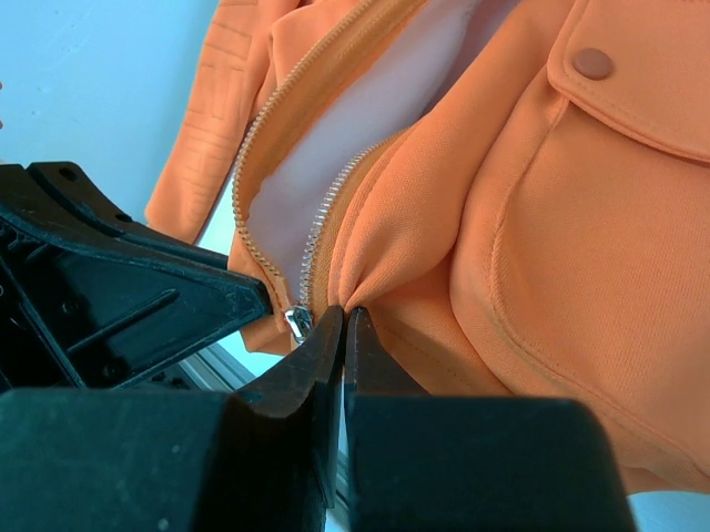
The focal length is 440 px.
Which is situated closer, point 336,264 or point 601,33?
point 336,264

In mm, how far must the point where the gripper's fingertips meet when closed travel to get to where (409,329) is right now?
23

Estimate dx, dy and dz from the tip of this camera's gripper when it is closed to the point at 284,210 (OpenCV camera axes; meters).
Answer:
(-0.025, -0.039, 0.017)

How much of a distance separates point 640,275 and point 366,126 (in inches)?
4.49

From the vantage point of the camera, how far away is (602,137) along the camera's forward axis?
168 mm

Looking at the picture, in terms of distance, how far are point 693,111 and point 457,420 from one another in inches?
7.23

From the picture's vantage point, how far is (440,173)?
0.15 m

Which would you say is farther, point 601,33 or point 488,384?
point 601,33

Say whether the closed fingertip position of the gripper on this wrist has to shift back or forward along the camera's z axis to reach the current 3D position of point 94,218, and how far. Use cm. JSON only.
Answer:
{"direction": "forward", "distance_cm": 3.3}

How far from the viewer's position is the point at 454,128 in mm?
159

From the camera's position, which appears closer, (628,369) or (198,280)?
(628,369)

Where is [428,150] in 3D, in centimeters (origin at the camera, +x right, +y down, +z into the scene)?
(2.2, -4.0, 15.3)

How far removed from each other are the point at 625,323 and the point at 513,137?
0.08m

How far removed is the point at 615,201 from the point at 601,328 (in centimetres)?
5.0

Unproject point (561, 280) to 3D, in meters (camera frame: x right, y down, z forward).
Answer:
(0.069, 0.006, 0.153)

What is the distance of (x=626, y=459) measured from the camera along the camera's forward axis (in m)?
0.14

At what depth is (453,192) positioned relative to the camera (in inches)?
6.08

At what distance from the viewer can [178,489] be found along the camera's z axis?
29 millimetres

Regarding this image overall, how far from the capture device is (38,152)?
543 millimetres

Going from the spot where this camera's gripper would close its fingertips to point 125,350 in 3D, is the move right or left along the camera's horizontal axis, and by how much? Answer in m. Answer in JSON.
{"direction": "left", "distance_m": 0.091}

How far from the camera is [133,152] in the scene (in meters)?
0.61

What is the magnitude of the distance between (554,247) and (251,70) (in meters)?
0.37

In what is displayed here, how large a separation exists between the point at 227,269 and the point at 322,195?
0.156ft

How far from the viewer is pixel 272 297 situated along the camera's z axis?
0.16 m

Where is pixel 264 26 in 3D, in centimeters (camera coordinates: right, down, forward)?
(-9.6, -22.7, 41.4)
